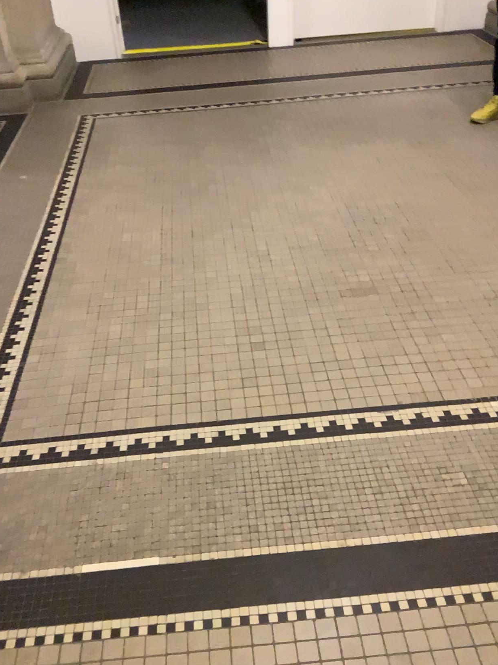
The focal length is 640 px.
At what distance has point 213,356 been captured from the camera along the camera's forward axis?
2.06 meters

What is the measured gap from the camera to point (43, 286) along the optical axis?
96.5 inches

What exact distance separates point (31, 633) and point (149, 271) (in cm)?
146

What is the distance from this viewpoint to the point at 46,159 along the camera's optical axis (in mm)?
3523

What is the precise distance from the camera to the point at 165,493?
1628mm

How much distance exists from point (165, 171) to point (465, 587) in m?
2.52

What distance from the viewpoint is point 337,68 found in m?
4.67

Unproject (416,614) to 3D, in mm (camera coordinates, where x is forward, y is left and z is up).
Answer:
(1328, -344, -579)

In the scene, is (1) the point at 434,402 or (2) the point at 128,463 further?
(1) the point at 434,402

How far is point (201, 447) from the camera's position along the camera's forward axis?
1752 millimetres

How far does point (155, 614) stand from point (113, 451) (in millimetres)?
515

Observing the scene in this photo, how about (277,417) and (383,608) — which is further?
(277,417)

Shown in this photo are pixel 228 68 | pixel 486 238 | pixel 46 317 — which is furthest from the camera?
pixel 228 68

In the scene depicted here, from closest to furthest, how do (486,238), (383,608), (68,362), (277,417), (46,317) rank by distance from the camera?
(383,608) → (277,417) → (68,362) → (46,317) → (486,238)

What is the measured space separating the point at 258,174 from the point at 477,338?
1541mm

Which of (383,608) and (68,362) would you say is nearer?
(383,608)

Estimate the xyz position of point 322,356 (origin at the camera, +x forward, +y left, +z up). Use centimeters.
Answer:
(204, -23, -8)

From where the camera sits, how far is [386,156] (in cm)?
331

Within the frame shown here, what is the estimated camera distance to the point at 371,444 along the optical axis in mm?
1730

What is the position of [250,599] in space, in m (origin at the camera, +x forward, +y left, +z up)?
(1.37, 0.00, -0.57)

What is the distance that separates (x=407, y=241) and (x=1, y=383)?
1.62 meters

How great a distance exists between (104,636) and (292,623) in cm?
39

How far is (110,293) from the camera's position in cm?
239
